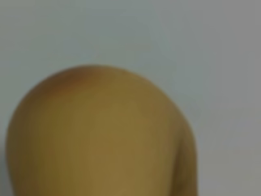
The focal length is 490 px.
the surface at (243, 57) ↔ the surface at (95, 57) distance:
0.063 metres
depth to the surface at (6, 68):
0.198 metres
the surface at (243, 57) depth value:
0.212 metres
distance from camera to the surface at (68, 20):
0.216 metres
lens-to-surface at (22, 64) distance:
0.201 metres
the surface at (215, 15) distance from lens:
0.226 metres
depth reading for the surface at (95, 57):
0.207 metres
